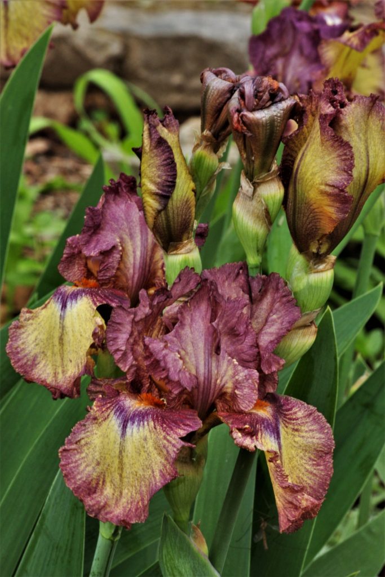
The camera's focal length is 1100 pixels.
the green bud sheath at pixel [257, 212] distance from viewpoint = 40 centimetres.
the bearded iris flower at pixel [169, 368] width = 10 centimetres.
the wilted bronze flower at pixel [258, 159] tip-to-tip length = 7 centimetres.
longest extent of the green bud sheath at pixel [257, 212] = 4 centimetres.
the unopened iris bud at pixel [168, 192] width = 2 centimetres.
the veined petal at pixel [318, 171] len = 6 centimetres.
